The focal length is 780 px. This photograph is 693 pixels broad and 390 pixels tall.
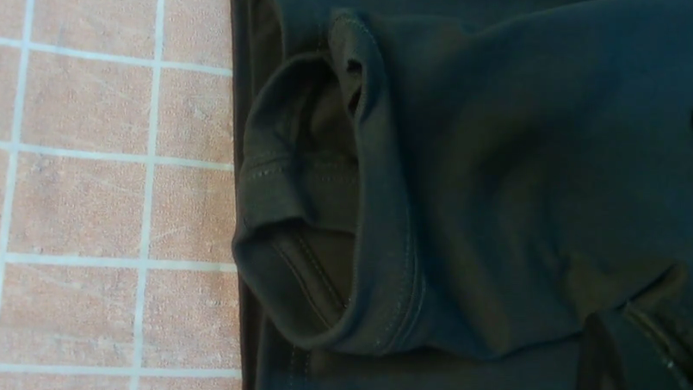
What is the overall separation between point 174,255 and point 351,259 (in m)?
0.069

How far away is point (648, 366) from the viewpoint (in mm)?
99

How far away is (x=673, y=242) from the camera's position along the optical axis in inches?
13.67

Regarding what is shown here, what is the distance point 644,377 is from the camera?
0.097 metres

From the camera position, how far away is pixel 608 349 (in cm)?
10.4

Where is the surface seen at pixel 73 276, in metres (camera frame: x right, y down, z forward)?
(-0.101, 0.030, 0.290)

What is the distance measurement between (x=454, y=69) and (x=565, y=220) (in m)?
0.082

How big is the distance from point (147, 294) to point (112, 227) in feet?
0.095

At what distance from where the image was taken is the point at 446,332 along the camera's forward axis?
0.307m

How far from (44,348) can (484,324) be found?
0.167 metres

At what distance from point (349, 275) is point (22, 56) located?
0.153 metres

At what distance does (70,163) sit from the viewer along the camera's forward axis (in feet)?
0.978

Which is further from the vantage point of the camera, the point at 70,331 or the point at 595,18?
the point at 595,18

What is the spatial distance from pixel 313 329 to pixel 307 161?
0.067 meters

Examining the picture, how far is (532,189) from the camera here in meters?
0.334

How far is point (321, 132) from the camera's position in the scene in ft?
1.047

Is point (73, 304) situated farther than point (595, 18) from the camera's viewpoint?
No

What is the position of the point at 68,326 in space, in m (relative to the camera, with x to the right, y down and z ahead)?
(-0.101, 0.048, 0.286)

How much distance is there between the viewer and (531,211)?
1.088ft

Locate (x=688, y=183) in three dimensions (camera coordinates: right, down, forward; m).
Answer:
(0.156, -0.005, 0.355)
